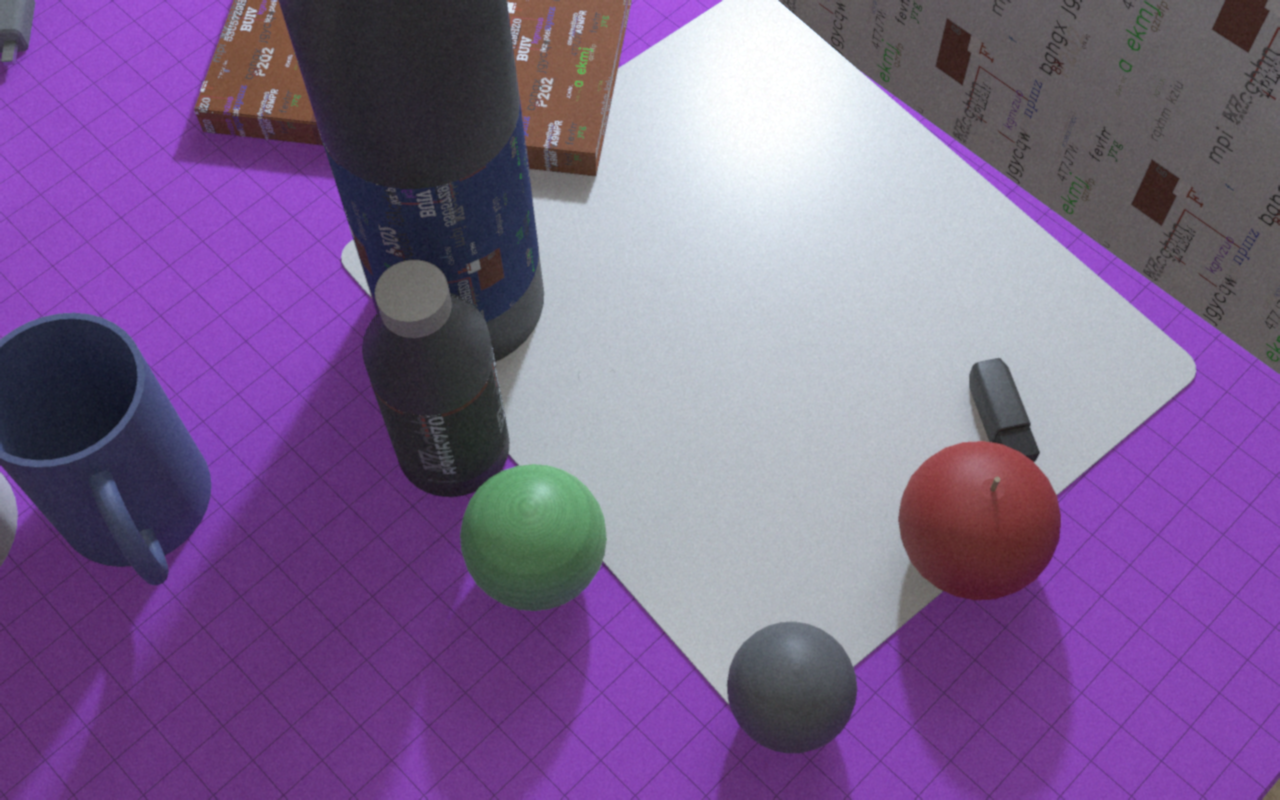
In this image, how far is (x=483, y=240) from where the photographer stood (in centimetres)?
68.5

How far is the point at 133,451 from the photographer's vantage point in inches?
25.78

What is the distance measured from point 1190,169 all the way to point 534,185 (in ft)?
1.942

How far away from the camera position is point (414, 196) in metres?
0.643

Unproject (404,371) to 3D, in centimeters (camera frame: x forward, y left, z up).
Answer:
(64.6, 10.0, 1.2)

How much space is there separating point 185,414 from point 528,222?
20.5cm

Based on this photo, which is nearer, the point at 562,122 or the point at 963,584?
the point at 963,584

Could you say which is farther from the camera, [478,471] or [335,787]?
[478,471]

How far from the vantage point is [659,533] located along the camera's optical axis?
730 millimetres

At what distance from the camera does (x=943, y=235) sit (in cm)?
81.0

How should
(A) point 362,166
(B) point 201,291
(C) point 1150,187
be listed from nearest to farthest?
(A) point 362,166
(B) point 201,291
(C) point 1150,187

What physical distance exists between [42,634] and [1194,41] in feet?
2.795

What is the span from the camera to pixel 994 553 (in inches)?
26.04

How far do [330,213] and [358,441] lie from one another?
0.141 m

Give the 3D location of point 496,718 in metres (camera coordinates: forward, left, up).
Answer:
(0.690, 0.065, -0.145)

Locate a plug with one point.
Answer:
(1001, 407)

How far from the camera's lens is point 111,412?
740 millimetres

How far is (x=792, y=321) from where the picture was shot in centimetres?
78.6
